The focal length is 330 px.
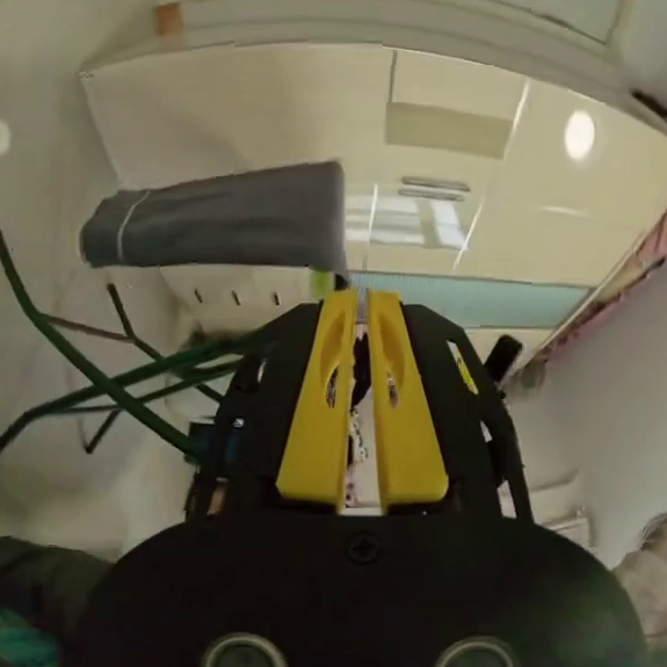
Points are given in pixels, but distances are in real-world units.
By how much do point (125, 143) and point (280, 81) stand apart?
49.1cm

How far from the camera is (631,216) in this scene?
0.829 meters

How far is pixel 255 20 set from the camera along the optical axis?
30.22 inches

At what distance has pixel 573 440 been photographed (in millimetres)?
2588

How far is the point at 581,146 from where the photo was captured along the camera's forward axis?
0.670m

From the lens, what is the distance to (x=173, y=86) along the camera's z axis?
1.821 ft

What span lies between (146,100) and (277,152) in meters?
0.364

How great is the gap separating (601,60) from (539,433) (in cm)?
298.2

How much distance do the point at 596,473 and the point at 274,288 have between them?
3058mm

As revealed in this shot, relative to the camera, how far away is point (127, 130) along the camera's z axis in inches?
26.25

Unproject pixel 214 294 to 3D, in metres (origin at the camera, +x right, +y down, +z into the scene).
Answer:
(-0.535, -0.168, 1.400)

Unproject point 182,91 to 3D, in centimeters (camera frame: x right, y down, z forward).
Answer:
(-35.5, -53.9, 56.9)

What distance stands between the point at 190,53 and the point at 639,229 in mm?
1550

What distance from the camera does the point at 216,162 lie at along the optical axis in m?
0.768

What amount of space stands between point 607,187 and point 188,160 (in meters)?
1.298

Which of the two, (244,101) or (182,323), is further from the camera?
(182,323)

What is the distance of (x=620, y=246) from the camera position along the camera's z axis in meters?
0.966

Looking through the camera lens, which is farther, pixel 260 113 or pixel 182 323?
pixel 182 323

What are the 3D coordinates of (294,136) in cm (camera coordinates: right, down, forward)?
(-10.1, -47.2, 69.5)

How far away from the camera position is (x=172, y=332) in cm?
154.5
